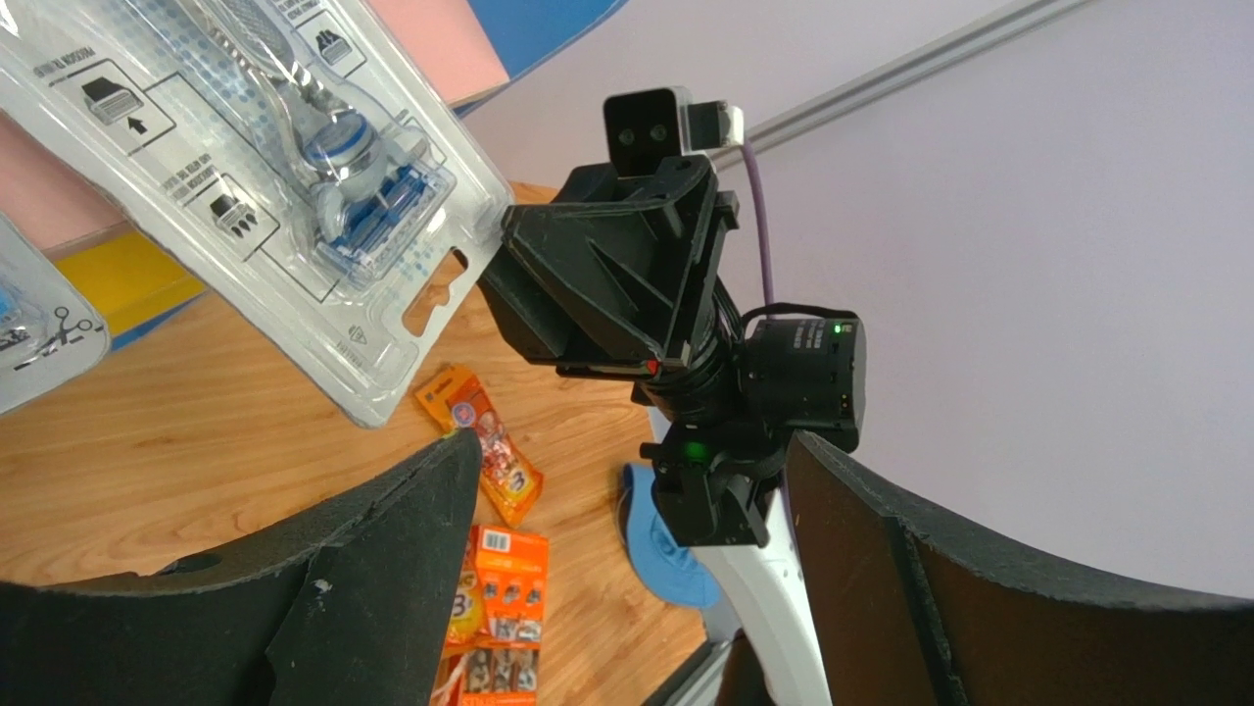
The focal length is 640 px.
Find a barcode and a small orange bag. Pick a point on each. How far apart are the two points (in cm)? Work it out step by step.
Barcode: at (494, 537), depth ~ 66.0 cm
Small orange bag: at (455, 400), depth ~ 66.8 cm
Difference across the image ~ 14.8 cm
Depth difference = 66.8 - 66.0 = 0.8 cm
Distance = sqrt(difference across the image**2 + depth difference**2) = sqrt(14.8**2 + 0.8**2) = 14.8 cm
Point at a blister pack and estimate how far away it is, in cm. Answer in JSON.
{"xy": [246, 114], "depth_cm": 14.3}
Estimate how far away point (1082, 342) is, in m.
0.72
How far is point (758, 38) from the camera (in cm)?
69.8
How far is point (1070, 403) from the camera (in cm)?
73.1
